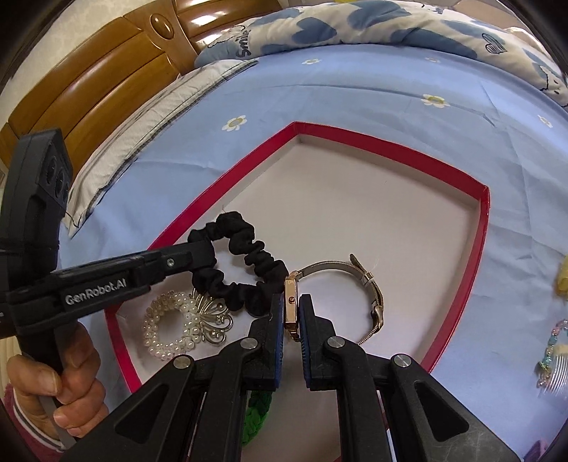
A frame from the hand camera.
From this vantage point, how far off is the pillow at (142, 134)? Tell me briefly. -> Approximately 0.407 meters.
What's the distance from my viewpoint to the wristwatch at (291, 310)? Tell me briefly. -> Roughly 0.115 meters from the viewpoint.
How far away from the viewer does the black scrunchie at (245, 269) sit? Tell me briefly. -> Estimated at 0.165 meters.
